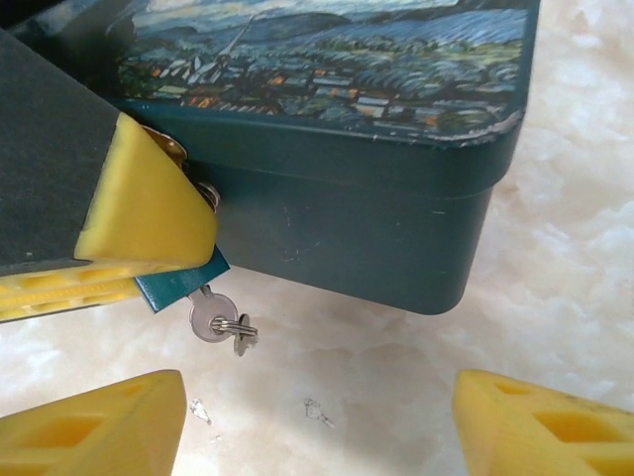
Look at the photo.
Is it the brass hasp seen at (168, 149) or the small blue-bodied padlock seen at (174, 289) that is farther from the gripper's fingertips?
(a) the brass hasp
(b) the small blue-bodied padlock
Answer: a
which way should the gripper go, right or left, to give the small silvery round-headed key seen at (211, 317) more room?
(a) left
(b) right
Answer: b
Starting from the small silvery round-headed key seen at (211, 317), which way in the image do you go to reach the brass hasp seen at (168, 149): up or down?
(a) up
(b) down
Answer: a
